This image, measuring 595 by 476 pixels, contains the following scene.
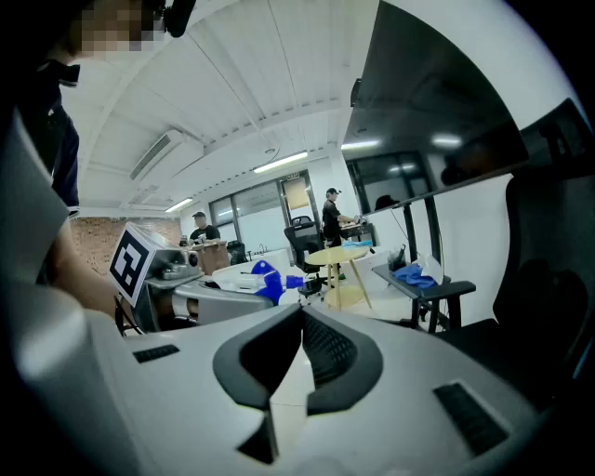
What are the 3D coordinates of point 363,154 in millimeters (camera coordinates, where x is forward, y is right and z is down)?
(843, 441, -560)

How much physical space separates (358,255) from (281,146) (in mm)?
2987

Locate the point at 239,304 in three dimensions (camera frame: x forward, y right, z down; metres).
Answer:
(0.122, -0.058, 0.066)

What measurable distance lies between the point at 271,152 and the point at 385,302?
10.014 ft

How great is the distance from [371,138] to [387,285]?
1.632 meters

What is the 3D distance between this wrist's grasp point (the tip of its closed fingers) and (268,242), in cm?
427.4

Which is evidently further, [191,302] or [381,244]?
[381,244]

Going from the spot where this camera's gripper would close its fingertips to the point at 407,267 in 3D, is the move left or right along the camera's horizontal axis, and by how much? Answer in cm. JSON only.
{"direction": "right", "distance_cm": 58.5}

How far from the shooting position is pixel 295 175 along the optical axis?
12.562 ft

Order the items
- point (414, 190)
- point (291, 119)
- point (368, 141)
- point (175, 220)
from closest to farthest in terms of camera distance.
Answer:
point (414, 190)
point (368, 141)
point (291, 119)
point (175, 220)

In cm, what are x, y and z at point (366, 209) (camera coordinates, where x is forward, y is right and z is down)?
(108.4, 55.8, -21.7)

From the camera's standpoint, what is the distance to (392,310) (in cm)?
115.7

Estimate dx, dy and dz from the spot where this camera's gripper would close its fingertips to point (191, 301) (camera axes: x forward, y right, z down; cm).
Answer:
(0.9, -10.4, 1.5)

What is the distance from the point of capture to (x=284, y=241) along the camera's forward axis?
4210 mm

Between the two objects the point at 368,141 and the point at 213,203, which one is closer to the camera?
the point at 368,141

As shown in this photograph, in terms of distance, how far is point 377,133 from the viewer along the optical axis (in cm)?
58.8

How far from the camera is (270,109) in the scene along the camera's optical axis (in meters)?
1.730

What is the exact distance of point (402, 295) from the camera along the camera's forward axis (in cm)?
130.6

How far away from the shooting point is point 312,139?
2.853 meters

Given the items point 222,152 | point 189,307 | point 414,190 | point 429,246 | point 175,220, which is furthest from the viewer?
point 175,220

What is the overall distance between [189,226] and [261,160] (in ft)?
11.348

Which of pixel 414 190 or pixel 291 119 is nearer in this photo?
pixel 414 190

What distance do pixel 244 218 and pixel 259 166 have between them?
74.87 inches

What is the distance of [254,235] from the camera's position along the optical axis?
168.97 inches

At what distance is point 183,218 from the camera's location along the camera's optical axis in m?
4.207

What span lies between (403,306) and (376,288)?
453 millimetres

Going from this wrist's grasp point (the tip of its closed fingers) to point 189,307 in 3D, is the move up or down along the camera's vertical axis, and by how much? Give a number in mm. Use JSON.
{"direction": "down", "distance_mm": 21}
